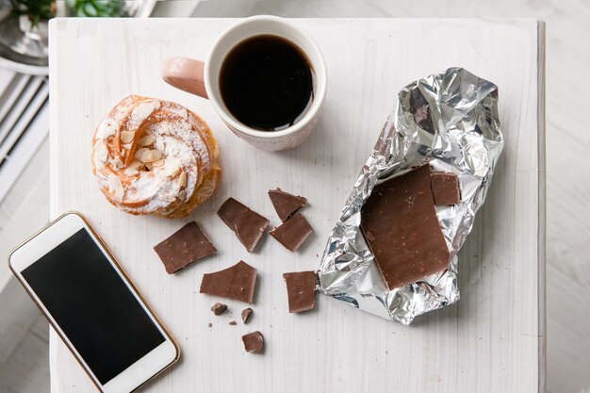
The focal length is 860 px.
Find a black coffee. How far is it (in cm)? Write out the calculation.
Pixel: (267, 83)
Edges: (244, 40), (288, 125)
Size in the image = √((288 − 244)² + (125 − 40)²) = 96 px
Actual size ≈ 6.6 cm
Depth = focal length × actual size / size in the image = 860 × 6.6 / 96 = 59.1 cm
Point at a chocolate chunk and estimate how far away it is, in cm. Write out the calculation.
Pixel: (404, 229)
Edges: (398, 176), (410, 283)
Size in the image = √((410 − 398)² + (283 − 176)²) = 108 px
Actual size ≈ 7.9 cm
Depth = focal length × actual size / size in the image = 860 × 7.9 / 108 = 62.9 cm
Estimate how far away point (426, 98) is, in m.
0.62
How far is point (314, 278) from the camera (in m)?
0.65
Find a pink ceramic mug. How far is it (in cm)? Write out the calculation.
Pixel: (211, 69)
Edges: (166, 59), (322, 101)
Size in the image = √((322 − 166)² + (101 − 59)²) = 162 px
Actual size ≈ 10.9 cm
Depth = focal length × actual size / size in the image = 860 × 10.9 / 162 = 57.9 cm
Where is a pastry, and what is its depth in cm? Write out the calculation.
Pixel: (155, 157)
Edges: (96, 128), (215, 188)
Size in the image = √((215 − 96)² + (188 − 128)²) = 133 px
Actual size ≈ 9.5 cm
Depth = focal length × actual size / size in the image = 860 × 9.5 / 133 = 61.4 cm
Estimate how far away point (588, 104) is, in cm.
84.4
